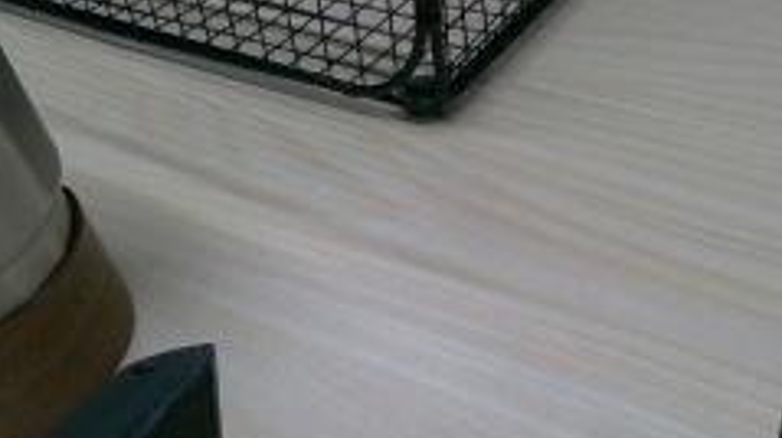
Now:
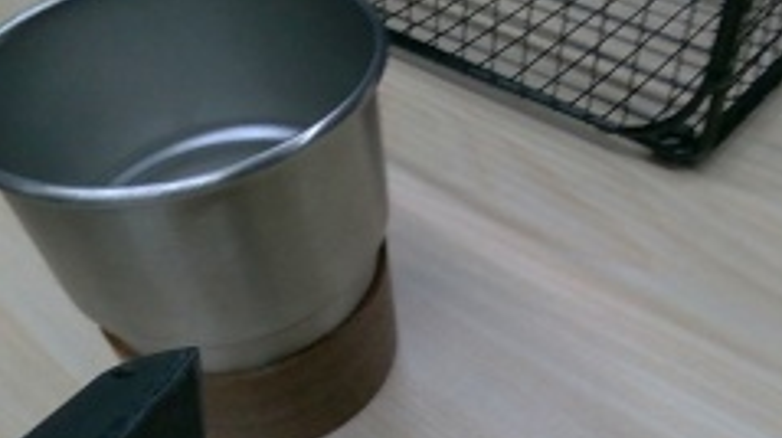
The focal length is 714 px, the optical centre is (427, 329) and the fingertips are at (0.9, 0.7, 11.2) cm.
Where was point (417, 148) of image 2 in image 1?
[168, 137]
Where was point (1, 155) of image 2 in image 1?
out of view
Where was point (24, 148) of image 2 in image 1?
out of view
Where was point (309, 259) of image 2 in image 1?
out of view
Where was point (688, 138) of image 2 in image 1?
[418, 87]
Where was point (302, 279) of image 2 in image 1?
out of view
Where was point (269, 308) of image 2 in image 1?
out of view
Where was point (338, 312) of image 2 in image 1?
[25, 278]
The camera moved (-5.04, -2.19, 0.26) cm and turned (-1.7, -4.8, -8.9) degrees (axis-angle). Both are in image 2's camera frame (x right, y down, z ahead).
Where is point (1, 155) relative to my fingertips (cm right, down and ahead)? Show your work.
Same point in image 1: out of view, so can't triangulate
Estimated depth ≈ 13.2 cm
Right of the camera = (x - centre x) × depth / focal length = (1 - 427) × 13.2 / 714 = -7.9 cm
Down from the camera = (y - centre y) × depth / focal length = (155 - 329) × 13.2 / 714 = -3.2 cm
From the fingertips = (right, down, depth) - fingertips = (-7.9, -3.2, 13.2) - (0.9, 0.7, 11.2) = (-8.8, -3.9, 2.0) cm
Is that point where the fingertips would close? no
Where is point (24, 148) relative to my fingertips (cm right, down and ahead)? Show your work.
Same point in image 1: out of view, so can't triangulate
Estimated depth ≈ 14.3 cm
Right of the camera = (x - centre x) × depth / focal length = (24 - 427) × 14.3 / 714 = -8.1 cm
Down from the camera = (y - centre y) × depth / focal length = (148 - 329) × 14.3 / 714 = -3.6 cm
From the fingertips = (right, down, depth) - fingertips = (-8.1, -3.6, 14.3) - (0.9, 0.7, 11.2) = (-9.0, -4.3, 3.1) cm
Is that point where the fingertips would close? no
